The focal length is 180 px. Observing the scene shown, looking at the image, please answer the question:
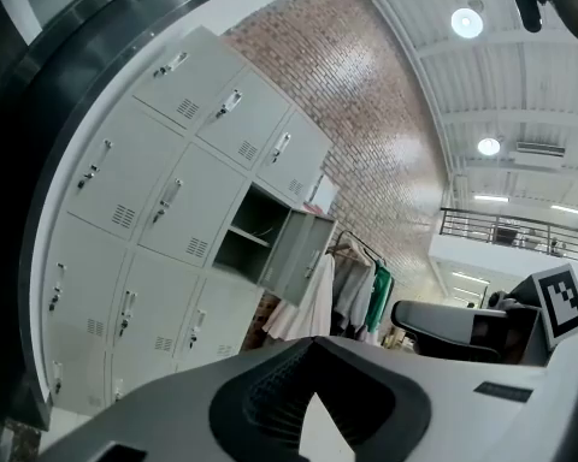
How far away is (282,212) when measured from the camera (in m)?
0.98

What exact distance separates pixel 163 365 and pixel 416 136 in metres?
4.25

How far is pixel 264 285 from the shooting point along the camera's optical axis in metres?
0.85

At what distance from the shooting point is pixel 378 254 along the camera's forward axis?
229.9 cm

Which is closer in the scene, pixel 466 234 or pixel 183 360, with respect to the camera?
pixel 183 360

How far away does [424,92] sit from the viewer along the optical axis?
285.6cm

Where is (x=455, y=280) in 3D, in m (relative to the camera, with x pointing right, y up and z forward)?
(5.686, -1.659, 4.535)

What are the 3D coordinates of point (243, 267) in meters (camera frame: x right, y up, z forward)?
(-0.274, -0.218, 1.077)

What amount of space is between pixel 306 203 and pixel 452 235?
5190mm

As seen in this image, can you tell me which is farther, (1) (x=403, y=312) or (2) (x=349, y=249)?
(2) (x=349, y=249)

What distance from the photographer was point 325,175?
1561mm

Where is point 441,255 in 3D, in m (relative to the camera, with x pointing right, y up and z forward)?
(4.041, -0.609, 3.804)

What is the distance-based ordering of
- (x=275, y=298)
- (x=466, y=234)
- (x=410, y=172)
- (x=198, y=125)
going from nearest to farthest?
(x=198, y=125) → (x=275, y=298) → (x=410, y=172) → (x=466, y=234)

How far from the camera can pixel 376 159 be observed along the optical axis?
197.9cm

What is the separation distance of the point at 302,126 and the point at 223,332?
1.09 m

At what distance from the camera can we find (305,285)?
0.74 meters

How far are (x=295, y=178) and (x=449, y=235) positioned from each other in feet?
18.17

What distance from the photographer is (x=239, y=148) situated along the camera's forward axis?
0.72 meters

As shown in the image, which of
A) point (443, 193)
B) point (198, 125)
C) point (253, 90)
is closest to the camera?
point (198, 125)

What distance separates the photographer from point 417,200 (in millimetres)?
2954

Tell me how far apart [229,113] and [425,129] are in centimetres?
425.7

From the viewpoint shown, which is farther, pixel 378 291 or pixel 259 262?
pixel 378 291

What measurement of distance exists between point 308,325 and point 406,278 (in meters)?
3.11
